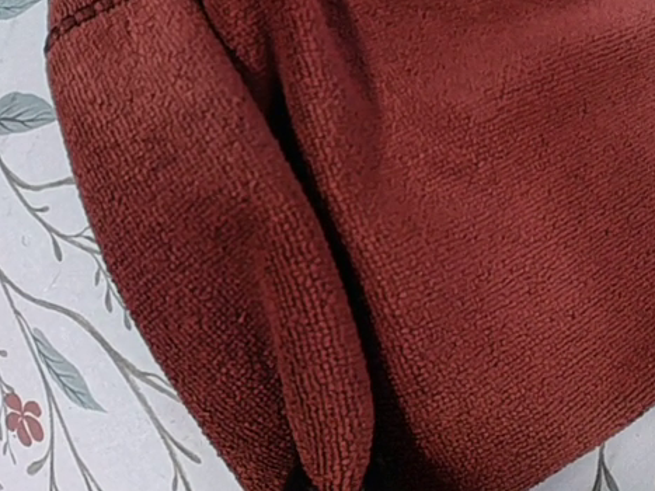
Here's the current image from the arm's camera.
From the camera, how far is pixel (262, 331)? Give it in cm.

Approximately 8.5 cm.

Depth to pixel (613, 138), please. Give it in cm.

The depth is 9.7 cm.

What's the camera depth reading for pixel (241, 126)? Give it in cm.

I'd estimate 8.6 cm.

